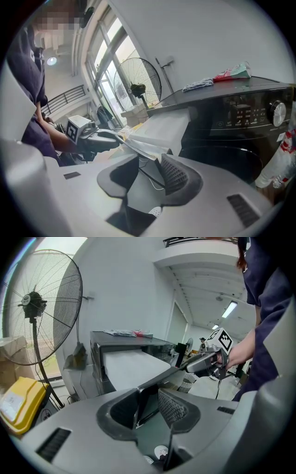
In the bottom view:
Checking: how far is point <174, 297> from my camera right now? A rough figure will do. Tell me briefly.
Its depth is about 179 centimetres.

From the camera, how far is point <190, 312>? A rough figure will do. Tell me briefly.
Roughly 340 centimetres from the viewpoint.

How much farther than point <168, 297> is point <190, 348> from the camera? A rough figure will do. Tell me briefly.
Around 204 centimetres deeper.

